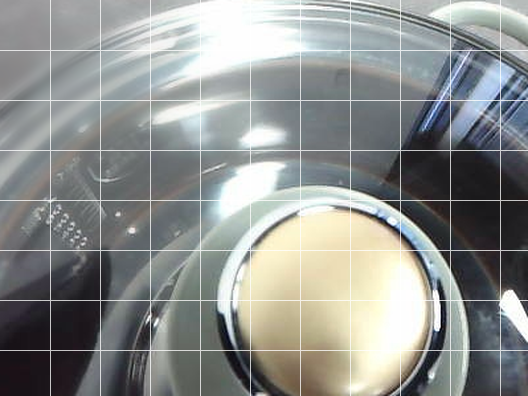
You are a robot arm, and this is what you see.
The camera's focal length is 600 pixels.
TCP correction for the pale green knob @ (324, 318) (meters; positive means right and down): (0.002, 0.004)
